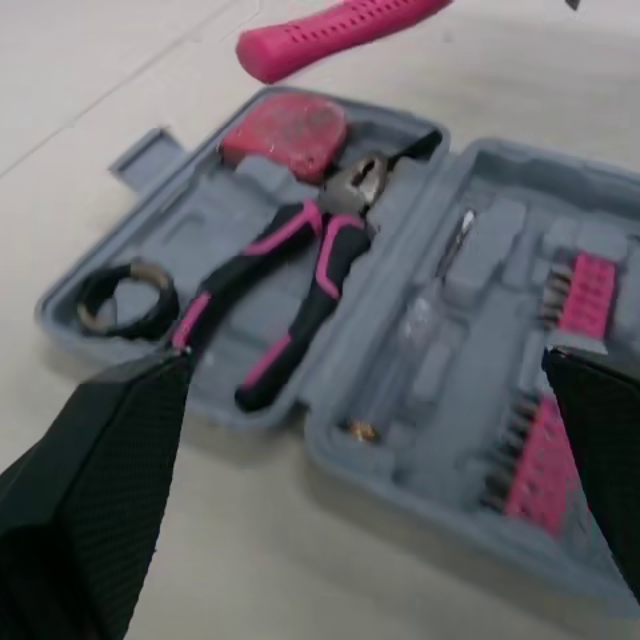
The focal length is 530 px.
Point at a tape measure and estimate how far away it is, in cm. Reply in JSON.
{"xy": [292, 127], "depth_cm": 29.2}
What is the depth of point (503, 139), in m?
0.28
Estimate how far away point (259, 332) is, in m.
0.22
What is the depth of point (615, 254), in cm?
22.7
